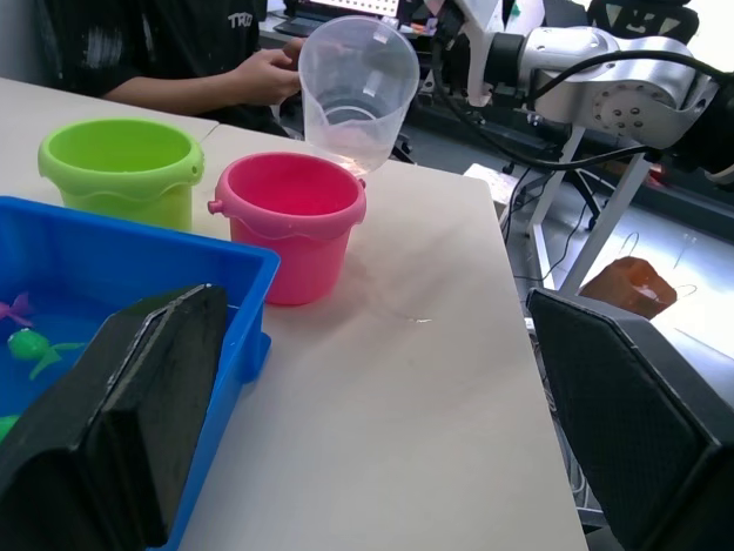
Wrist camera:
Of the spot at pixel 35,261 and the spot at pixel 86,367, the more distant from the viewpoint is the spot at pixel 35,261.
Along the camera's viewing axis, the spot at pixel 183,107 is 78.7 centimeters out.
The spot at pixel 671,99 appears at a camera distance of 29.9 centimeters.
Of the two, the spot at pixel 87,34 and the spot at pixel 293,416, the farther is the spot at pixel 87,34.
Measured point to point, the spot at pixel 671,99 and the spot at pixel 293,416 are 31.8 centimeters apart.
